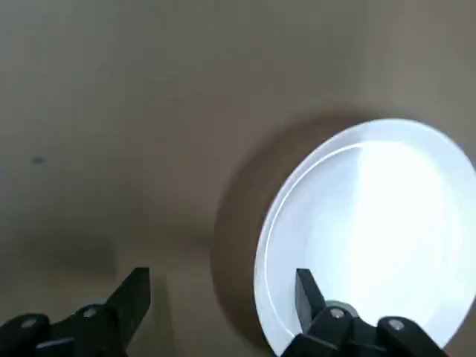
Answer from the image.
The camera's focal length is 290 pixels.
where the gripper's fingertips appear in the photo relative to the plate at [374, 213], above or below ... below
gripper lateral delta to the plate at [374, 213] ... right: 105 millimetres
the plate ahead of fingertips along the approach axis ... 56 millimetres
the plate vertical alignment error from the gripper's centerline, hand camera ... up: 22 millimetres
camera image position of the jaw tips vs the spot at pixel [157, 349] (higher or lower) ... higher
